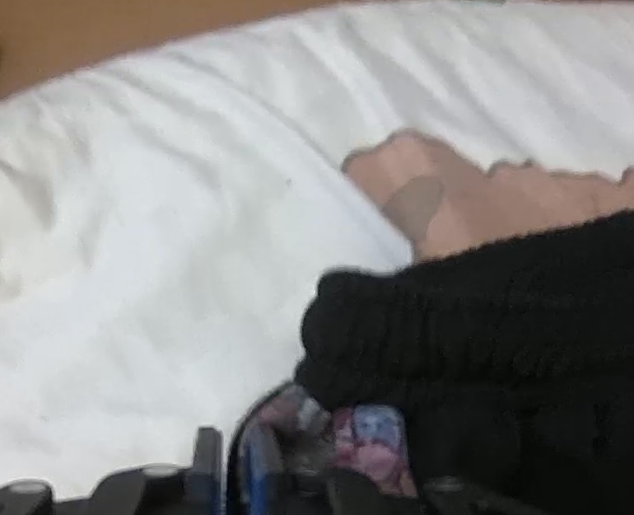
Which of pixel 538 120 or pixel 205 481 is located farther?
pixel 538 120

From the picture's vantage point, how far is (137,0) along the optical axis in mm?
353

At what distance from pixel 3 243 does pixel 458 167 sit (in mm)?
180

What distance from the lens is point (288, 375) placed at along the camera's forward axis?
19.0cm

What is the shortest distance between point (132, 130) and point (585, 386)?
19.7 centimetres

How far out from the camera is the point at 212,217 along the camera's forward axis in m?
0.221

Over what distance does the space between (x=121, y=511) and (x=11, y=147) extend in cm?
20.0

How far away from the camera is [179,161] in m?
0.234

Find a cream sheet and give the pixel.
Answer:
(85, 245)

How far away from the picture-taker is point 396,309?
176 mm

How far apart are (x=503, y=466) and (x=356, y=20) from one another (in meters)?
0.214

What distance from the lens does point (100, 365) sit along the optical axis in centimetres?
19.0

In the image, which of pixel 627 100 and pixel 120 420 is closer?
pixel 120 420

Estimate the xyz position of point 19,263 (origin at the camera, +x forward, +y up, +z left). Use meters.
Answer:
(0.209, -0.001, 0.110)

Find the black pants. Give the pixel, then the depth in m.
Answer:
(603, 344), 0.195 m

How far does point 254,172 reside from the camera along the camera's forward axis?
0.231m

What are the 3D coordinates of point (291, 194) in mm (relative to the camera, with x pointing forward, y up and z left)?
(226, 23, 9)

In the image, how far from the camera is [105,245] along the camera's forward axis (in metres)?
0.214
